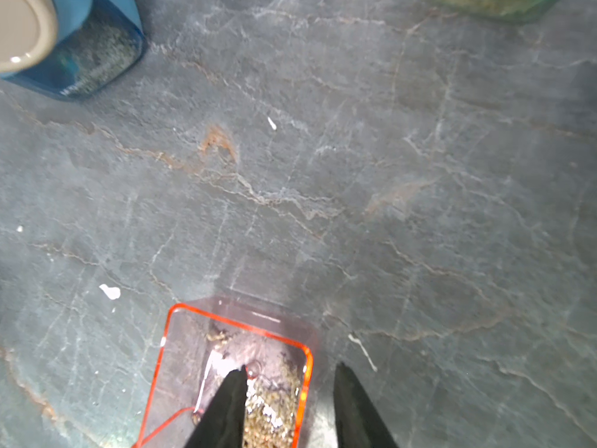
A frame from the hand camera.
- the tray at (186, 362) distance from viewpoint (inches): 5.1
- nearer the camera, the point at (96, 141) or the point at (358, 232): point at (358, 232)
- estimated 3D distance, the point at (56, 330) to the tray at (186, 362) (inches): 2.9
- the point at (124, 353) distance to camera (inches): 5.4
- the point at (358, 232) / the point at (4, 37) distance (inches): 5.4
